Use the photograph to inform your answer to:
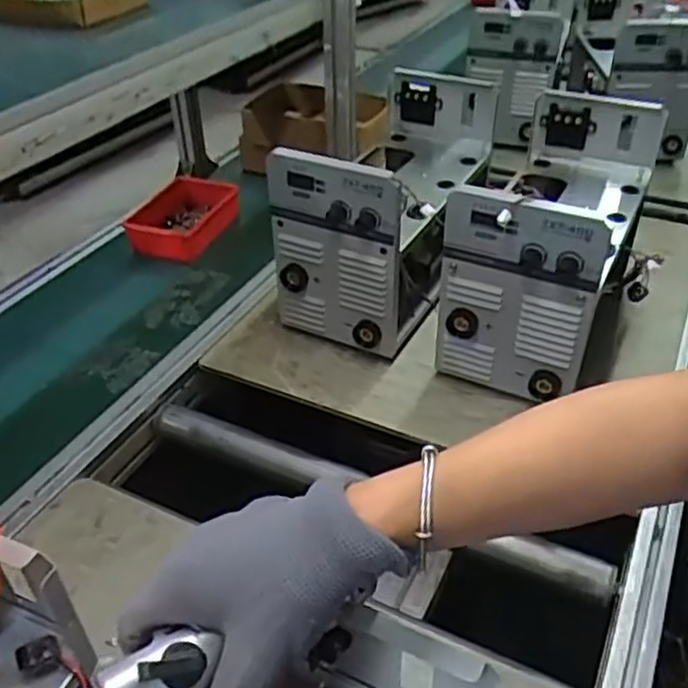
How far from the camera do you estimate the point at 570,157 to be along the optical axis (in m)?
1.084

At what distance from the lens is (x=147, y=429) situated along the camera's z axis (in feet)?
3.129

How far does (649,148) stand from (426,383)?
1.636 ft

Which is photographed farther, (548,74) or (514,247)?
(548,74)

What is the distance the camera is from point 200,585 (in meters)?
0.322

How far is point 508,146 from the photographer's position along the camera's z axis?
1.564 m

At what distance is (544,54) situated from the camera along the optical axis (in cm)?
150.7

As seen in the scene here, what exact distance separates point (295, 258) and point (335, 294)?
72 millimetres

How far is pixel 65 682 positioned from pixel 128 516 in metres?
0.321

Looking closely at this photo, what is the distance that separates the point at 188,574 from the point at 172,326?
0.782 metres

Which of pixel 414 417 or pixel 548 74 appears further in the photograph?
pixel 548 74

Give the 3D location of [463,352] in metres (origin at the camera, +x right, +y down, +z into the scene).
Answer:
(0.152, 0.010, 0.901)

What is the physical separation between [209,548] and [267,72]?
5.720ft

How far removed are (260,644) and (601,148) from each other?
96.3 centimetres

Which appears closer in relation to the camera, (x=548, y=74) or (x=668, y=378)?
(x=668, y=378)

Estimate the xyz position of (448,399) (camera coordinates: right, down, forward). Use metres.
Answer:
(0.136, 0.072, 0.921)

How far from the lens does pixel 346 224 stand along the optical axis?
88.0 cm

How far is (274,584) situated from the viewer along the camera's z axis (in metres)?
0.311

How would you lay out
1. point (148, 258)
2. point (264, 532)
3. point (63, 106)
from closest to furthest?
point (264, 532), point (63, 106), point (148, 258)

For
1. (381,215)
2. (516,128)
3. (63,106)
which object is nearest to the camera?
(63,106)

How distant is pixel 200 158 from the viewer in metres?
1.445

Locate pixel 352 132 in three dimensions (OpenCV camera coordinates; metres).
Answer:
(0.017, -0.394, 1.316)

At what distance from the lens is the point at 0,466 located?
0.848m
